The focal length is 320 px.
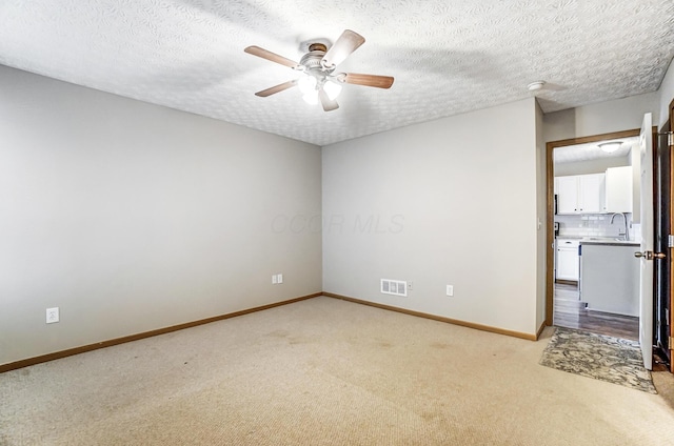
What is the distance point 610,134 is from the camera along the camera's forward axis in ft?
11.3

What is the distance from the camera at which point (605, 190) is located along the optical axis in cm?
599

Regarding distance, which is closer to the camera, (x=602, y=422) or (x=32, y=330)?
(x=602, y=422)

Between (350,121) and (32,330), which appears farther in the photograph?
(350,121)

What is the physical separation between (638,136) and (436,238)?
2325 mm

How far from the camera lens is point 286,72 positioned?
2.76m

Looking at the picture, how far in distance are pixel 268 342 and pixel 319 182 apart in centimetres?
292

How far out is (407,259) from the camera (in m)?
4.41

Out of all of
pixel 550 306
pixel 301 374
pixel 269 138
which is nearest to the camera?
pixel 301 374

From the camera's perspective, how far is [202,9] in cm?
196

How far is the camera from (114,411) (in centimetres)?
209

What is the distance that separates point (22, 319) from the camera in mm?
2750

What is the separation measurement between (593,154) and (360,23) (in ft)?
19.5

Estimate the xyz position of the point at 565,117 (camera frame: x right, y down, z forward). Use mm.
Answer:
(2635, -1223, 3705)

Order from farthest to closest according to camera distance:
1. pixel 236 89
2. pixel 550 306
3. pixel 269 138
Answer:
pixel 269 138, pixel 550 306, pixel 236 89

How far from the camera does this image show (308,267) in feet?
17.3

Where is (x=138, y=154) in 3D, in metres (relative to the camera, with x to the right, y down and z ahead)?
(-2.13, -0.74, 3.44)

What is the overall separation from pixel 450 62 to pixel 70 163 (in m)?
3.53

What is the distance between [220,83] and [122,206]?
1.63m

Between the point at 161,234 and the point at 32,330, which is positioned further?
the point at 161,234

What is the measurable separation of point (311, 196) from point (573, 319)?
160 inches

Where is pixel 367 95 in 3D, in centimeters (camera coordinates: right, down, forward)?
(31, -131, 329)

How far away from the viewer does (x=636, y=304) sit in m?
4.20
